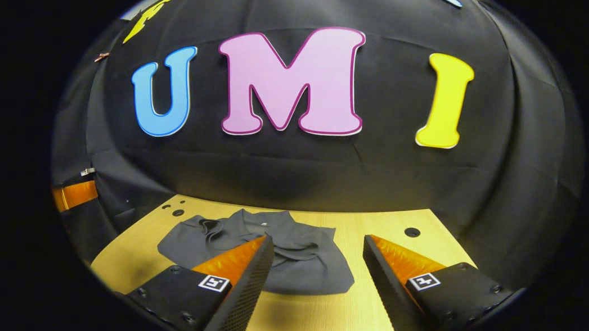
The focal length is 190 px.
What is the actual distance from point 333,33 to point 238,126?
348 mm

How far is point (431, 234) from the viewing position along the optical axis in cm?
40.3

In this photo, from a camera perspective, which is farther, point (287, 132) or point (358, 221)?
point (358, 221)

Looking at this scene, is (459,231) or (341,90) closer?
(341,90)

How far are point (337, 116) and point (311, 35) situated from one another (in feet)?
0.754

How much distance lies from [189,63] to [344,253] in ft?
2.379

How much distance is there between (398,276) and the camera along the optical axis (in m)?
0.071

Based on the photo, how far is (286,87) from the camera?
1.230 ft

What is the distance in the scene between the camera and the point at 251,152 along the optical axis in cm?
48.8

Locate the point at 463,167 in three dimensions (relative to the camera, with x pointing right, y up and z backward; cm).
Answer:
(54.0, -1.0, -39.4)

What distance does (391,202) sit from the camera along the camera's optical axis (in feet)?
1.721

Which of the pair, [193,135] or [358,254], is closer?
[358,254]

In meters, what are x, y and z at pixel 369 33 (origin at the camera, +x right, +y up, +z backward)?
(0.160, 0.342, -0.280)

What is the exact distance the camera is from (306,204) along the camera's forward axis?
23.06 inches

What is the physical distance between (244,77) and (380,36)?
34.1cm

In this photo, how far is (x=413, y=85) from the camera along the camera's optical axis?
12.66 inches

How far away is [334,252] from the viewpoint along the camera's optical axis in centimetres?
40.9
